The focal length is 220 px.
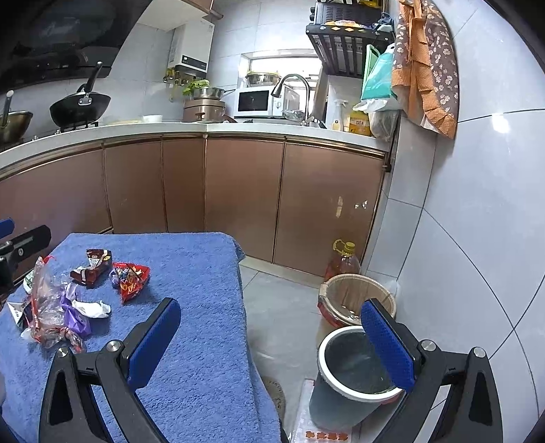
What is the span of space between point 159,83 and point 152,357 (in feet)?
5.59

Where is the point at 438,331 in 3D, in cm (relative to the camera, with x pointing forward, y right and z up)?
(32.1, 37.0, -23.3)

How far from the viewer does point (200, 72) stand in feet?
4.36

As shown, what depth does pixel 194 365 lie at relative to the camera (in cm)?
22.0

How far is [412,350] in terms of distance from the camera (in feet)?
0.19

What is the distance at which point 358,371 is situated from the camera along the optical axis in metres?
0.47

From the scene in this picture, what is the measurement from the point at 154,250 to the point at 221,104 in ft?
4.26

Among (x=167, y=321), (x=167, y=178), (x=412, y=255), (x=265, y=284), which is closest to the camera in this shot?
(x=167, y=321)

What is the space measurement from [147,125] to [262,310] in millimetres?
950

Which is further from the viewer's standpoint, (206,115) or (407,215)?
(206,115)

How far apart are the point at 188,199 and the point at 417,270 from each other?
1075 millimetres

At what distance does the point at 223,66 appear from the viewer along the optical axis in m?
1.41

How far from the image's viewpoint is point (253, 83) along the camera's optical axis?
1.42m

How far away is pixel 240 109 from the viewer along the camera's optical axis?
148.3cm

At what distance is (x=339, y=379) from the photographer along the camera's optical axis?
18.87 inches

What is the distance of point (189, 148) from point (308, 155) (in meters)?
0.58

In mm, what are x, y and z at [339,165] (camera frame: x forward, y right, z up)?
(867, 283, 243)

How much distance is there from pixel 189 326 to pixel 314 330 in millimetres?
703

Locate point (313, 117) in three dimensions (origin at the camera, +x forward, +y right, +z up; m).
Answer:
(1.219, 0.254, 0.657)

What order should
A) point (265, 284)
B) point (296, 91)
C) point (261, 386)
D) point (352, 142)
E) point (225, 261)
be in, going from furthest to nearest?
1. point (296, 91)
2. point (265, 284)
3. point (352, 142)
4. point (225, 261)
5. point (261, 386)

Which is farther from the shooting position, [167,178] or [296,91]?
[296,91]

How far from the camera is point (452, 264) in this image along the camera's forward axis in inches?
13.85
